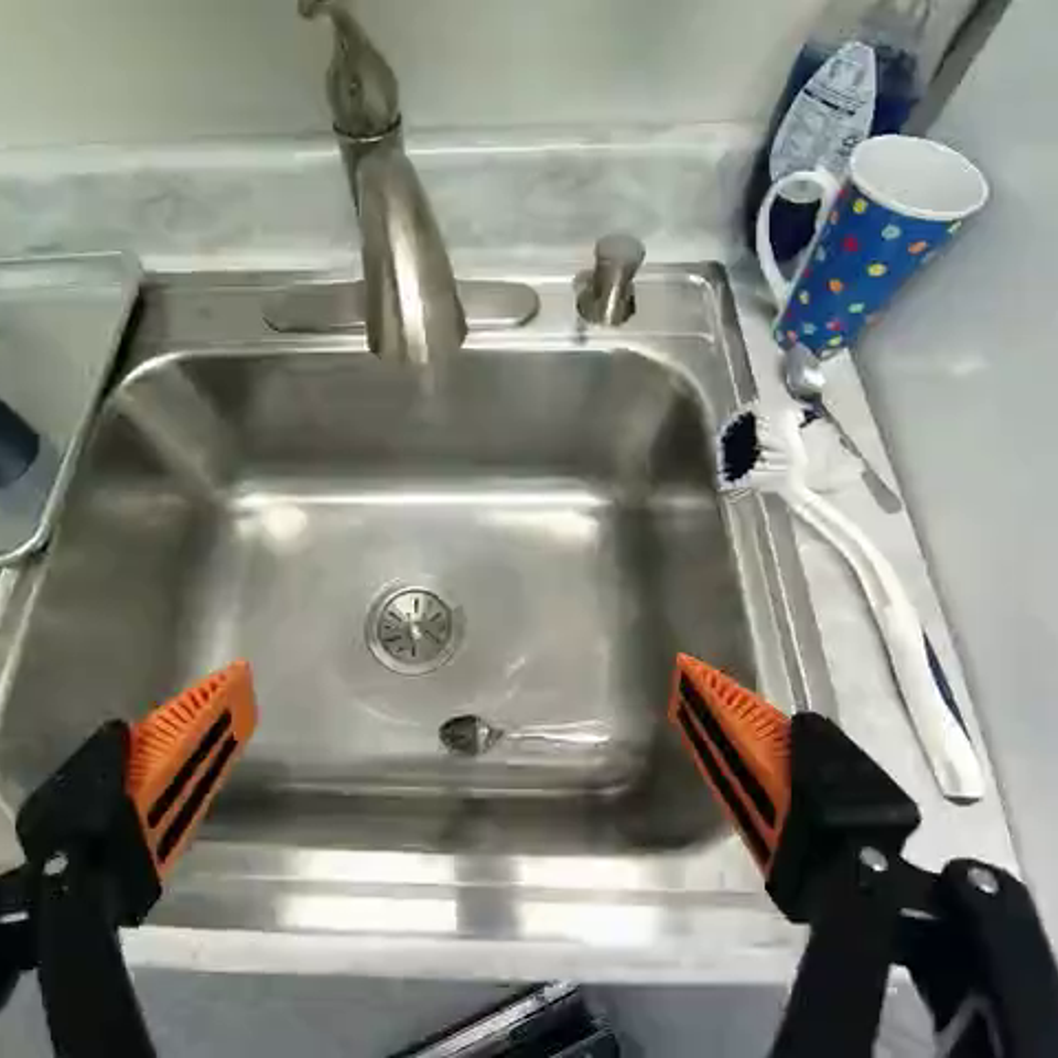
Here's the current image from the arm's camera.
<question>If the image were spun half a turn in its own plane, would the cup lie to the right or left of the drain?</question>
<answer>left</answer>
<question>Reading this photo right to left, which comes first, the cup or the drain?</question>
<answer>the cup</answer>
<question>Would it be a mistake to say the faucet is farther from the camera than the drain?</question>
<answer>yes</answer>
<question>Reading the photo row by row from the top, which of the drain or the cup would you reach first?</question>
<answer>the cup</answer>
<question>If the photo were read like a map with north at the top, which of the drain or the faucet would be further north?</question>
<answer>the faucet</answer>
